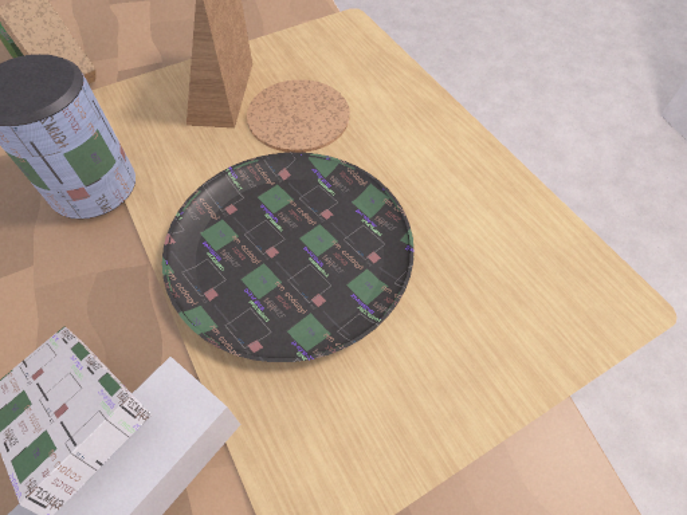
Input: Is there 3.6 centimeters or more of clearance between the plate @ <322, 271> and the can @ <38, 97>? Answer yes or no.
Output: yes
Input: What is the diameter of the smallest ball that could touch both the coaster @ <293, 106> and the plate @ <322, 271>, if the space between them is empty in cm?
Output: approx. 1.7 centimeters
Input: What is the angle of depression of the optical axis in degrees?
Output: approx. 58 deg
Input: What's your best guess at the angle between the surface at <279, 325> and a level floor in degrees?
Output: approx. 0 deg
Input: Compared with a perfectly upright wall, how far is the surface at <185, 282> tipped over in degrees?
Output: approx. 67 deg
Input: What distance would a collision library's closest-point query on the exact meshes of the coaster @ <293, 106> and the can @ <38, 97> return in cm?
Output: approx. 11.3 centimeters
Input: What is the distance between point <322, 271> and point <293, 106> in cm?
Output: approx. 19.4 centimeters
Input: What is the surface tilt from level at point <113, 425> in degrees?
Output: approx. 60 deg
